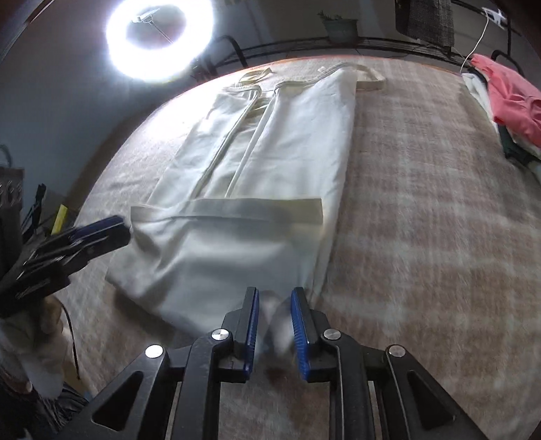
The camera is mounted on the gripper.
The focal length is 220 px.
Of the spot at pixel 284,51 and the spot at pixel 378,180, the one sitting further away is the spot at pixel 284,51.
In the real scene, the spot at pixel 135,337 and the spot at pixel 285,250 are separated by 15.3 cm, point to point.
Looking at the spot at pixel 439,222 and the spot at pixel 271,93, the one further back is the spot at pixel 271,93.
